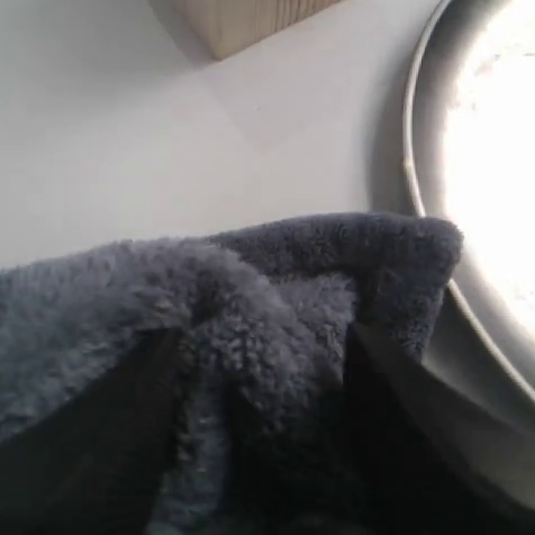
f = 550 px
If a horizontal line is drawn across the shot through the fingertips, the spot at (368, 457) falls below it.
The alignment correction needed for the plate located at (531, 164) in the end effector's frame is 10.3 centimetres to the right and 2.4 centimetres up.
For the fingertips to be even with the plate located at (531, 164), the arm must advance 11.1 centimetres.
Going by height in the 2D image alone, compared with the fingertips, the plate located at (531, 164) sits higher.
